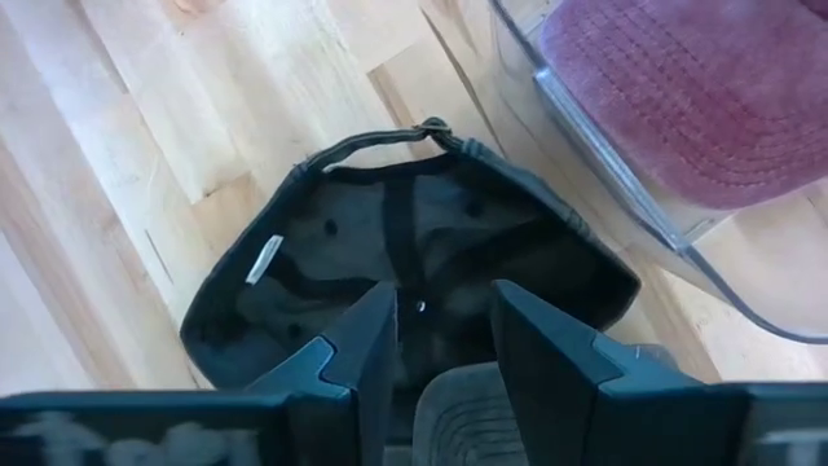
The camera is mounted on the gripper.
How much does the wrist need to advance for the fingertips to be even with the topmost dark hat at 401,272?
11.8 centimetres
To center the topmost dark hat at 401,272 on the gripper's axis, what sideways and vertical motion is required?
1.7 centimetres left, 4.7 centimetres down
